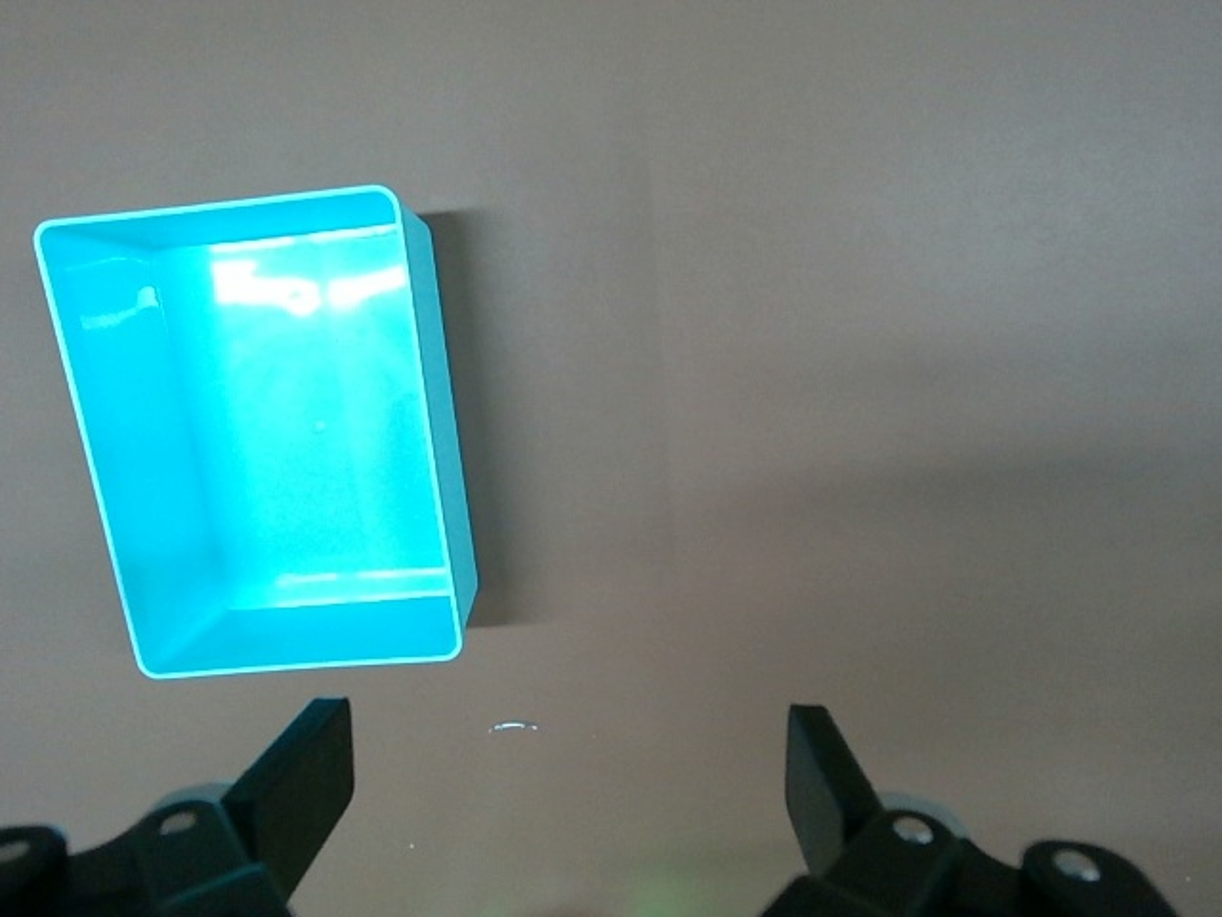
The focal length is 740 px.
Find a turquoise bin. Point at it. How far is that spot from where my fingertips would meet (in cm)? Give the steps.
Where the fingertips would meet: at (570, 746), depth ≈ 16.4 cm
Turquoise bin: at (252, 344), depth ≈ 58.9 cm
Ahead = object depth − fingertip depth = 58.9 − 16.4 = 42.5 cm
Right of the fingertips ≈ -28.1 cm
Down from the fingertips ≈ -16.0 cm
Straight-line distance = √(ahead² + right² + down²) = √(42.5² + (-28.1)² + (-16.0)²) = 53.4 cm
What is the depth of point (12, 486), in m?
0.616
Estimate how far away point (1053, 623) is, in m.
0.615
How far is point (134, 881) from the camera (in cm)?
9.6
